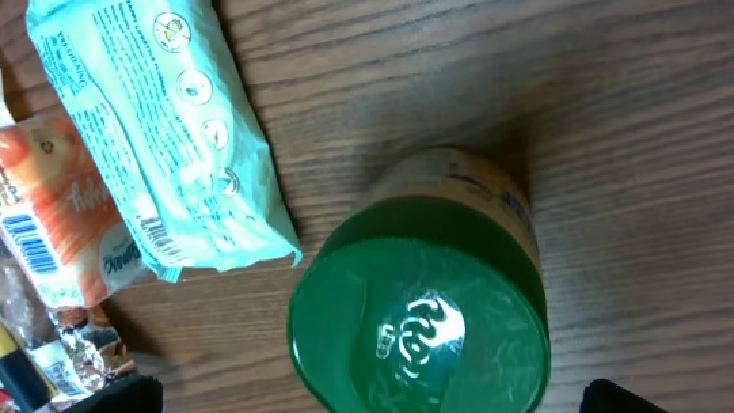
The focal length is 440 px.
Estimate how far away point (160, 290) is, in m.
0.24
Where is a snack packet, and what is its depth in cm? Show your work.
Position in the image: (27, 163)
Endpoints: (9, 127), (101, 300)
Size in the image = √((101 - 9)² + (300 - 127)²) = 196 px
Physical size ≈ 7.4 cm
Distance = focal length × physical size / size in the image = 440 × 7.4 / 196 = 16.6 cm
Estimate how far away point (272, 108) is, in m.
0.18
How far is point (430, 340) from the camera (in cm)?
10.3
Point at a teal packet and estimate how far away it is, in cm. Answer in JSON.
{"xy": [133, 49], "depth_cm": 15.5}
